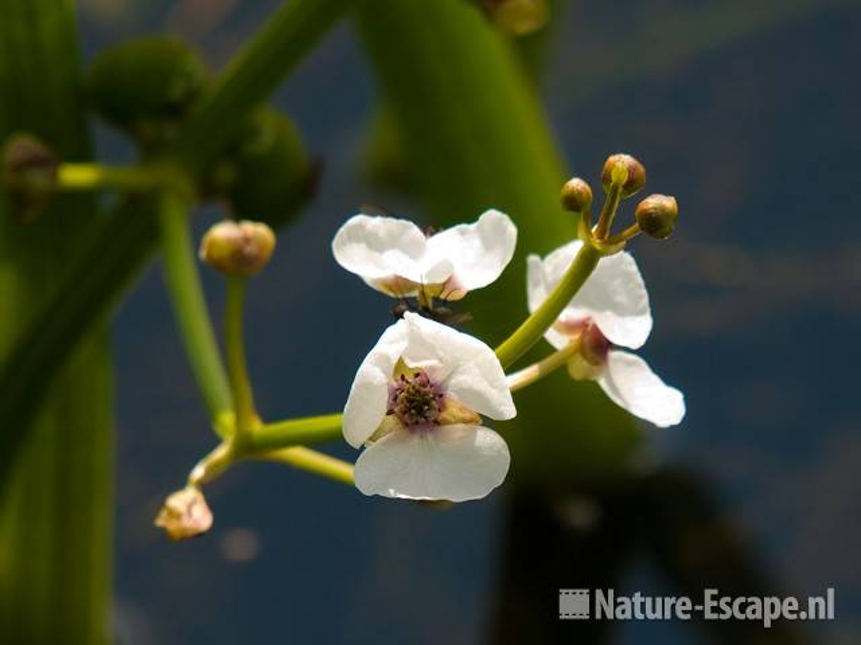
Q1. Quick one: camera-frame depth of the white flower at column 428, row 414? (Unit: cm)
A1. approximately 22.1 centimetres

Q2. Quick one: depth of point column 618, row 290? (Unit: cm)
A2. approximately 23.2 centimetres

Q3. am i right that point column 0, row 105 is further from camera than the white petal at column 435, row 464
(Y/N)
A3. Y

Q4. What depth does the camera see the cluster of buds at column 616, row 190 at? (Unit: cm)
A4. approximately 21.1 centimetres

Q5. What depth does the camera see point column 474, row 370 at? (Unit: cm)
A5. approximately 21.5 centimetres

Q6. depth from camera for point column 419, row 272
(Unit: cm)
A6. approximately 22.5 centimetres

